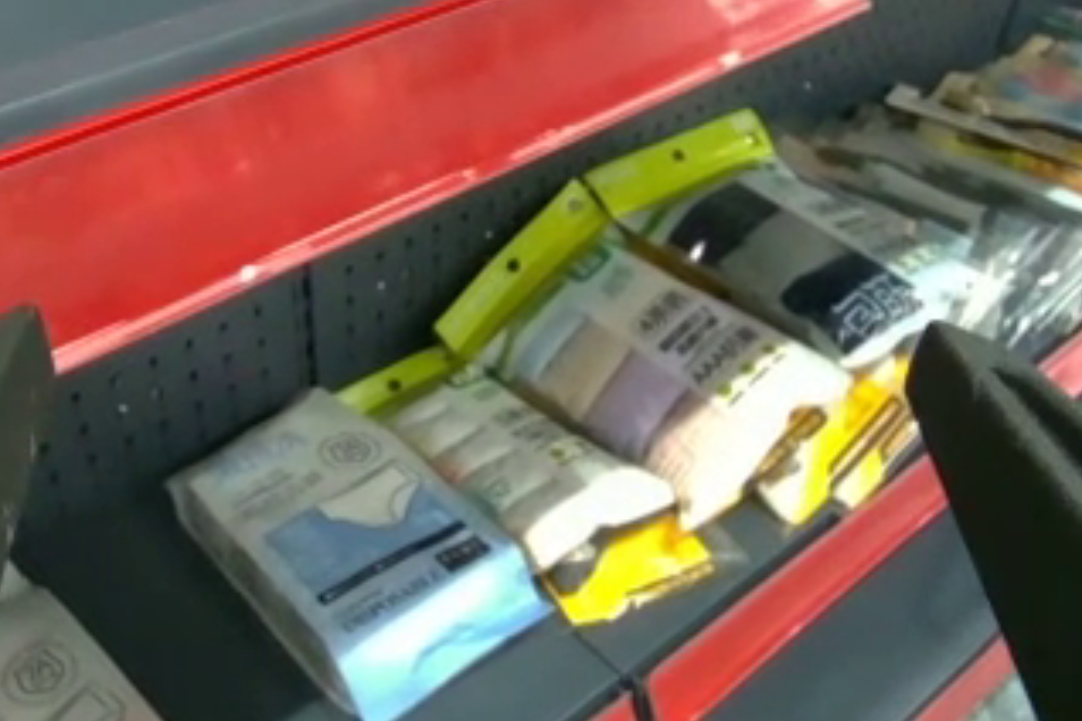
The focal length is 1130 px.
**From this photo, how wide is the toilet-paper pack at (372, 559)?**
129 millimetres

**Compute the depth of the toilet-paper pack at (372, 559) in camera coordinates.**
605 millimetres

